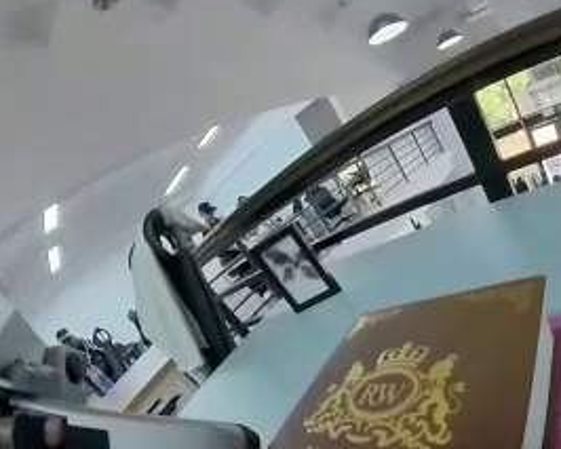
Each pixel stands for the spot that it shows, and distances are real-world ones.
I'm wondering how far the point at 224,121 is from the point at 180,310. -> 10.8 feet
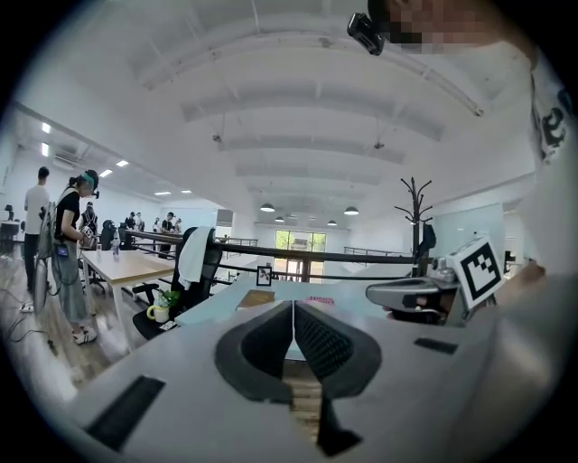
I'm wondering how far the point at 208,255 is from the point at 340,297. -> 3.5 feet
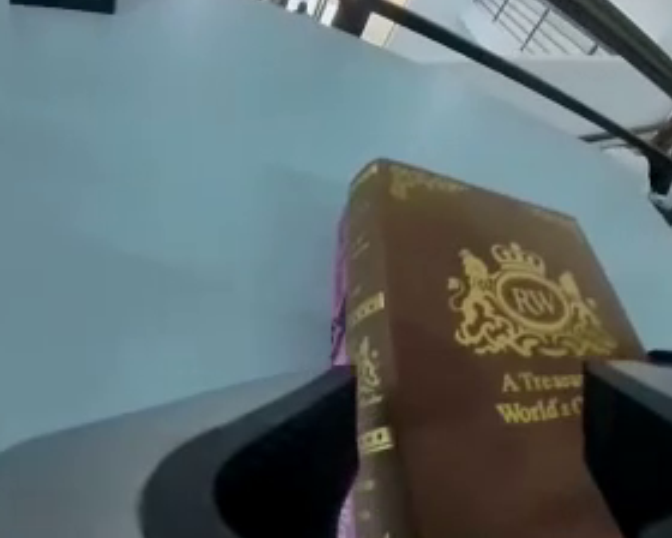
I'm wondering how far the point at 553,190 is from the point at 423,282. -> 1.2 feet
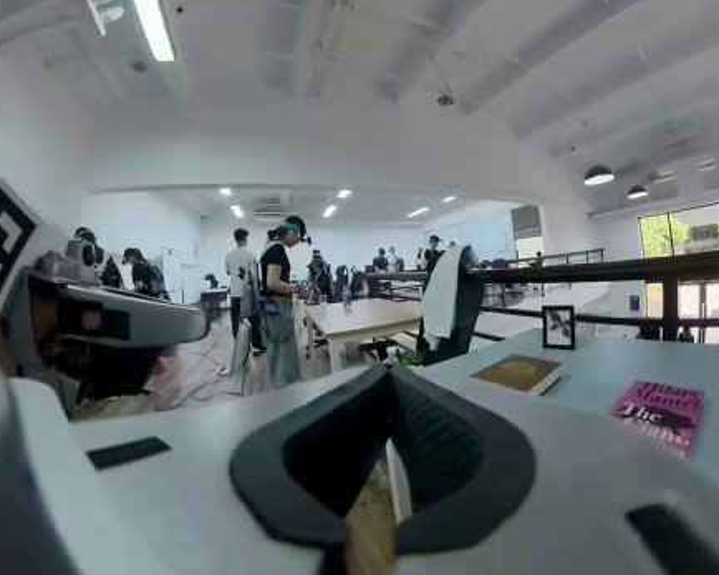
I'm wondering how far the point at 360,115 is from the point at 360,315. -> 9.4 feet
